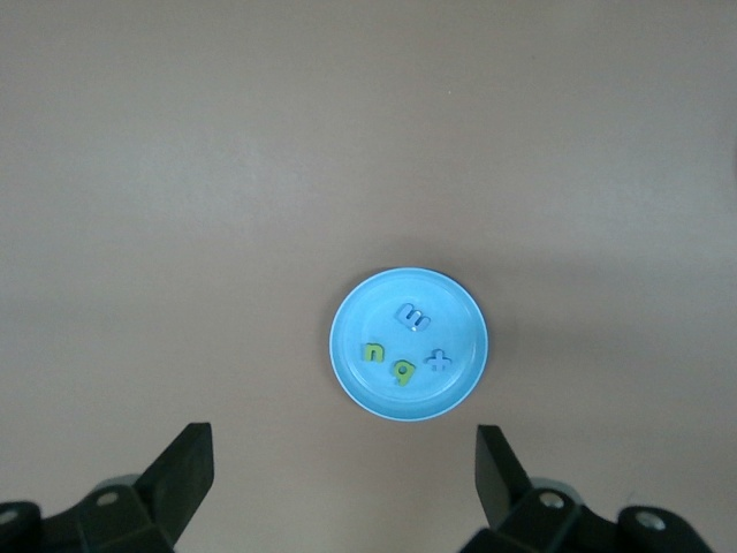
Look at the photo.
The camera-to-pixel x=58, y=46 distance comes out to 54.4 centimetres.
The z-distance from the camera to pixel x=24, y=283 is 58.3 centimetres.
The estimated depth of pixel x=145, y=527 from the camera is 8.9 centimetres.
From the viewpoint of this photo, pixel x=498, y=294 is 58.2 centimetres away.
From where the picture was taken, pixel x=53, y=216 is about 57.1 centimetres away.
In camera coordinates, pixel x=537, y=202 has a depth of 56.7 centimetres.
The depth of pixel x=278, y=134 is 55.7 centimetres.
